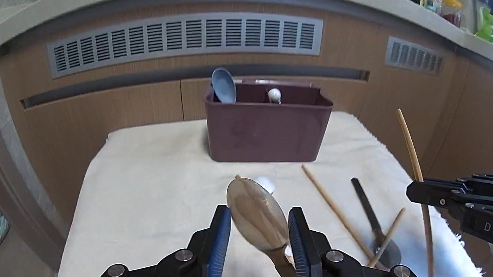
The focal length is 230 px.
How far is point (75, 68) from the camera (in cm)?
33.7
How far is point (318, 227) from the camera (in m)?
0.268
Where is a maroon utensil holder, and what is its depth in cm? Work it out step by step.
Position in the image: (252, 129)
Opposite edges: (207, 120), (328, 120)
Span in the image = 328 - 207 = 121 px
Real span ≈ 17.6 cm
Distance = focal length * real span / span in the image = 230 * 17.6 / 121 = 33.5 cm
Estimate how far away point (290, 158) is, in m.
0.367
